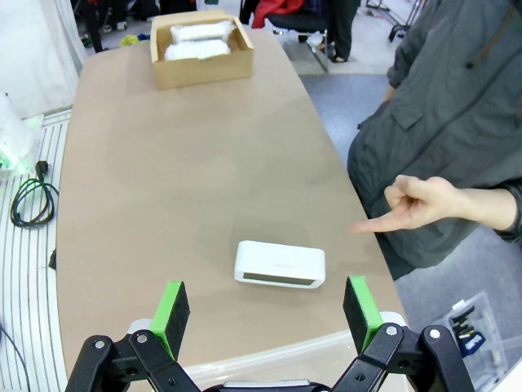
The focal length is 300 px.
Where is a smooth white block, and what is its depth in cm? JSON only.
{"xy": [279, 264], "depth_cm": 42.4}
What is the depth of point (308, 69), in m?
2.19
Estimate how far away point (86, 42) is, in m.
2.10
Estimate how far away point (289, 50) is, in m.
2.30
